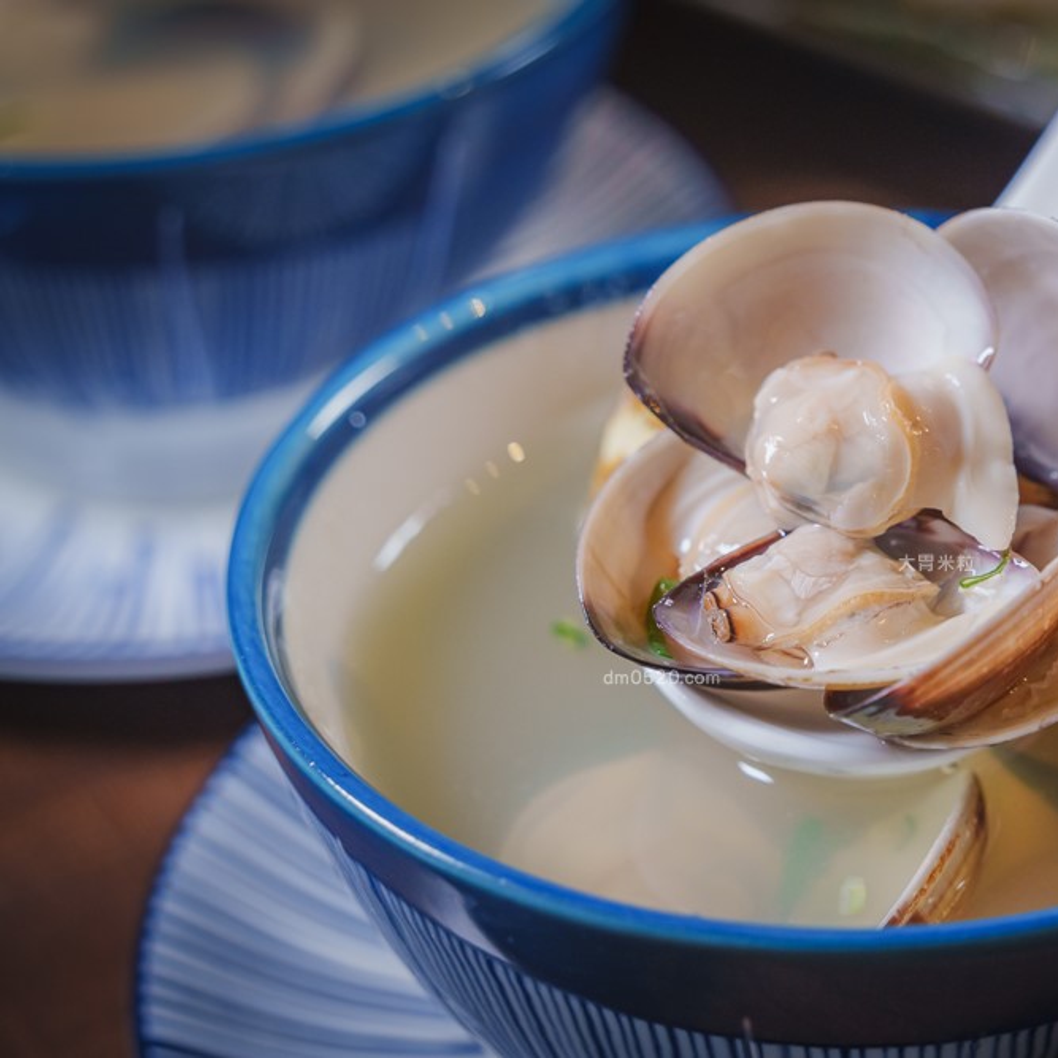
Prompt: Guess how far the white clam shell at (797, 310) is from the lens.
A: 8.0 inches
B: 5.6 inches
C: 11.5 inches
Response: C

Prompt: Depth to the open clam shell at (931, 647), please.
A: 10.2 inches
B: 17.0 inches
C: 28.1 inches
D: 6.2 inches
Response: A

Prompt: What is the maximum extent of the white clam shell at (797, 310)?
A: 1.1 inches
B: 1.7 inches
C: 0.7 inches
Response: B

